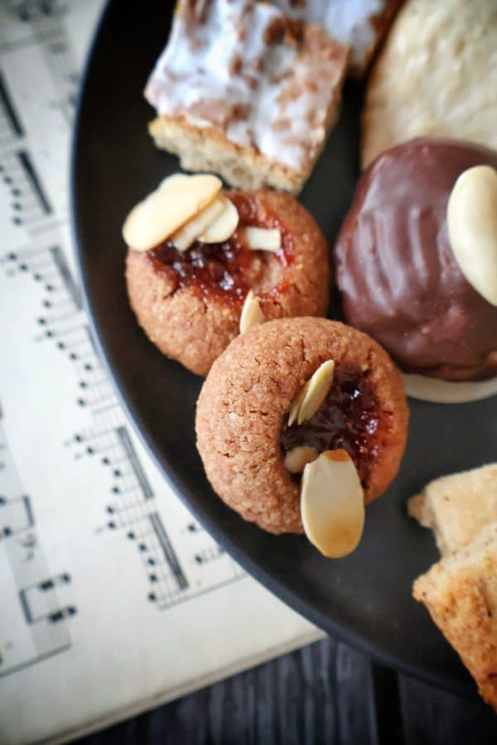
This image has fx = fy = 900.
> How long is the sliced almond @ column 332, row 503 please? Measure in cm.
2 centimetres.
> Is the width of the sliced almond @ column 332, row 503 above 3 centimetres? Yes or no?
No.
